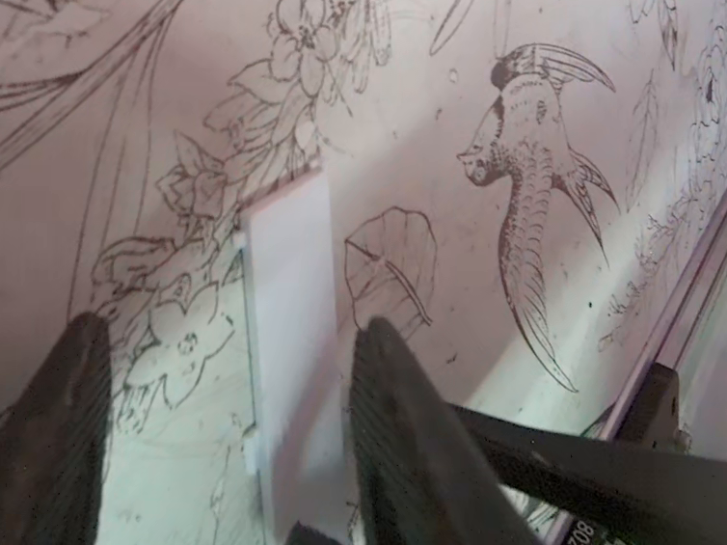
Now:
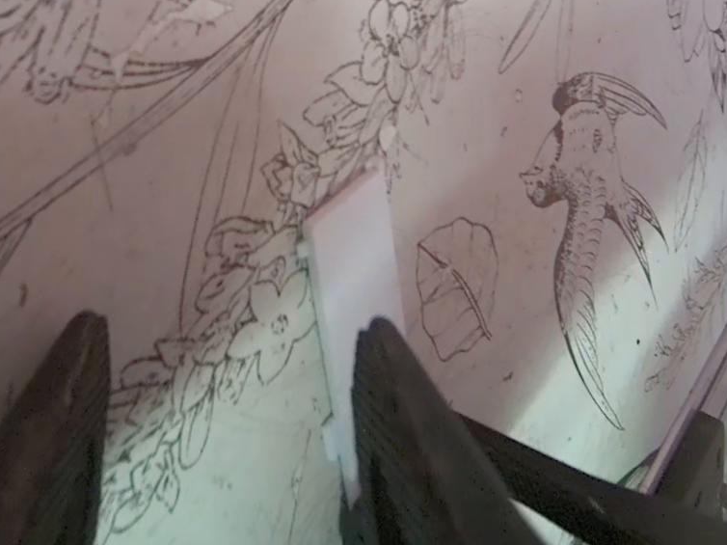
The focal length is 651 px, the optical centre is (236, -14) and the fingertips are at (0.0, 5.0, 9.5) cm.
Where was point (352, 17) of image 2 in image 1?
[257, 12]
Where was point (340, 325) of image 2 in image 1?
[273, 332]
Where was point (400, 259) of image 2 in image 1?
[335, 257]
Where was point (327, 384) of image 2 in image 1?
[252, 395]
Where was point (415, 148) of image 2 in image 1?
[337, 141]
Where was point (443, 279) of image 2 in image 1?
[375, 271]
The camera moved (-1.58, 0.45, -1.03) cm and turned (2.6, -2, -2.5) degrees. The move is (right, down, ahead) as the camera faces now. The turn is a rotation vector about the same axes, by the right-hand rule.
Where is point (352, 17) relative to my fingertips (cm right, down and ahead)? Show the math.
Same point in image 1: (257, 12)
Lens distortion: small
Corrected for the turn = (257, 12) rotated by (-2.6, 2, 2.5) degrees = (278, 43)
Disparity in x = 278 - 352 = -74 px
Pixels from centre = 278 - 236 = 42 px
Depth = (focal length * move right - pixels from centre * move ahead) / disparity = (651 * (-1.58) - 42 * (-1.03)) / (-74) = (-1028.58 - (-43.26)) / (-74) = -985.32 / (-74) = 13.3 cm
Right of the camera = (x - centre x) * depth / focal length = (352 - 236) * 13.3 / 651 = 2.4 cm
Down from the camera = (y - centre y) * depth / focal length = (17 - (-14)) * 13.3 / 651 = 0.6 cm
Offset = (right, down, depth) - fingertips = (2.4, 0.6, 13.3) - (0.0, 5.0, 9.5) = (2.4, -4.4, 3.8) cm
Would closing now pinch that exact spot? no
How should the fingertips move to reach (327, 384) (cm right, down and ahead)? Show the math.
Same point in image 1: (252, 395)
Lens distortion: small
Corrected for the turn = (252, 395) rotated by (-2.6, 2, 2.5) degrees = (257, 439)
Disparity in x = 257 - 327 = -70 px
Pixels from centre = 257 - 236 = 21 px
Depth = (focal length * move right - pixels from centre * move ahead) / disparity = (651 * (-1.58) - 21 * (-1.03)) / (-70) = (-1028.58 - (-21.63)) / (-70) = -1006.95 / (-70) = 14.4 cm
Right of the camera: about 2.0 cm
Down from the camera: about 8.3 cm
Offset = (right, down, depth) - fingertips = (2.0, 8.3, 14.4) - (0.0, 5.0, 9.5) = (2.0, 3.3, 4.9) cm
Would closing now pinch that exact spot? no
